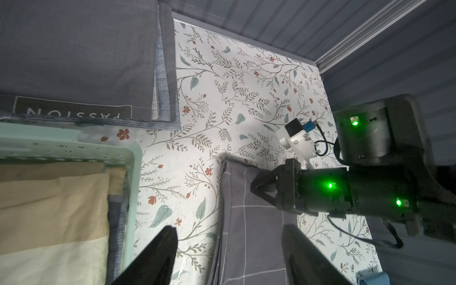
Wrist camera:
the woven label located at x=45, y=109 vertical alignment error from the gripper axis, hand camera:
up 3.6 cm
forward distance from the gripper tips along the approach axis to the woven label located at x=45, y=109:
12.0 cm
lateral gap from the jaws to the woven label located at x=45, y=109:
left 21.3 cm
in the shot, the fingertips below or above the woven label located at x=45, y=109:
below
